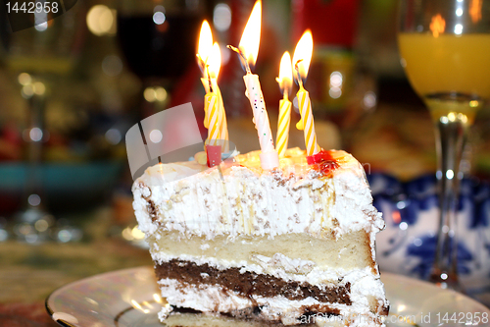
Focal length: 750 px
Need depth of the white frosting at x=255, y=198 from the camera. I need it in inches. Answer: I'd say 12.3 inches.
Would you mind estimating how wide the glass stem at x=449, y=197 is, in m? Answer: Approximately 0.009 metres.
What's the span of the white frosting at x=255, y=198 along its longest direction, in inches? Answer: Estimated 3.9 inches.
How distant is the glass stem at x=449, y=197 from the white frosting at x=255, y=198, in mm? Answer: Around 131 millimetres, point to point.
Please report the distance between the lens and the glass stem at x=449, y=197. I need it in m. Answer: Close to 0.392 metres.
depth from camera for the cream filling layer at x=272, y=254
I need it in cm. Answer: Around 31.6 centimetres.
